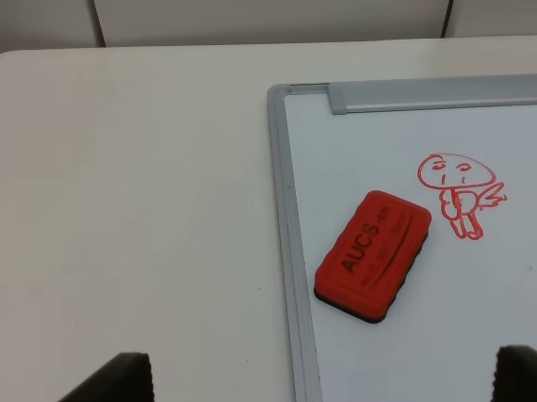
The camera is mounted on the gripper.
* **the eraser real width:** 5.8 centimetres
